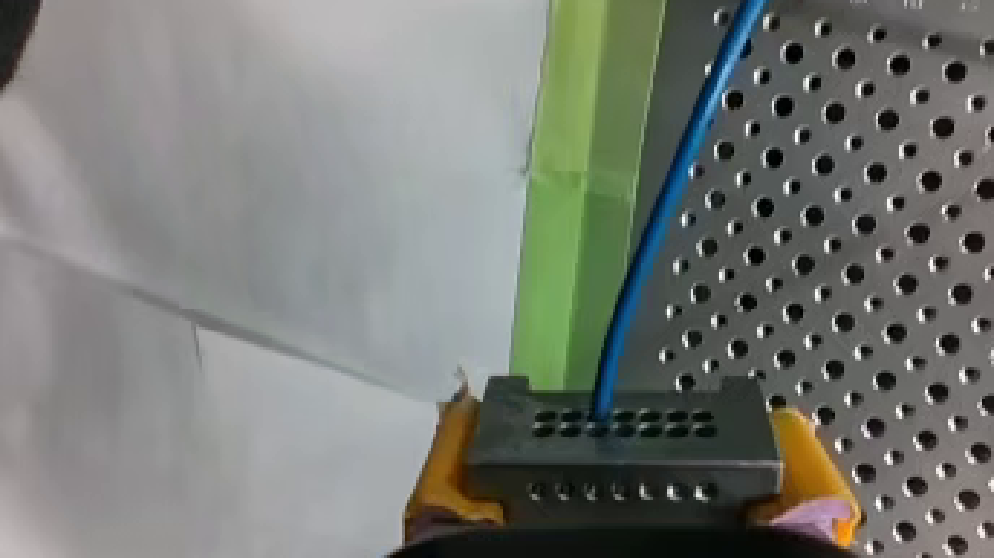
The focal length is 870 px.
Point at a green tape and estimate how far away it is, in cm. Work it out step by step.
Location: (585, 157)
Edges: (527, 156), (636, 170)
Apparent size = √((636 - 527)² + (170 - 156)²) = 110 px
Actual size ≈ 5.0 cm
Distance = focal length · actual size / apparent size = 870 · 5.0 / 110 = 39.5 cm
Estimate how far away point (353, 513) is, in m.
0.46
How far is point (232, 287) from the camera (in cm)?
46.3
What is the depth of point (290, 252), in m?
0.44
